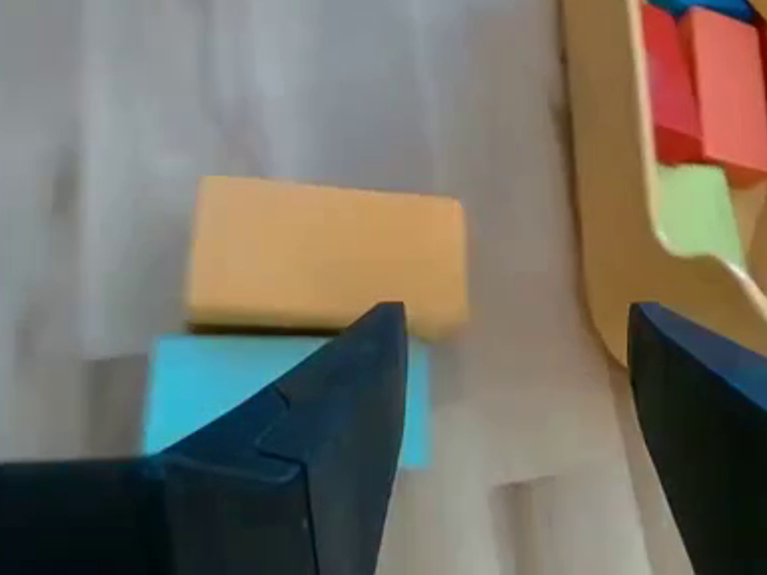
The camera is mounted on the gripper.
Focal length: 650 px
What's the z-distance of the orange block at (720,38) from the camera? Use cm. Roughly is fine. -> 23 centimeters
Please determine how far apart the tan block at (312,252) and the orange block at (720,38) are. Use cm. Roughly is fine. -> 17 centimeters
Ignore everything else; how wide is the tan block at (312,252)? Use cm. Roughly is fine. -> 3 centimeters
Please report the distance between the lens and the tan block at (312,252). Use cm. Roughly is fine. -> 14 centimeters
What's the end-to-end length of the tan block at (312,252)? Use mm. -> 58 millimeters
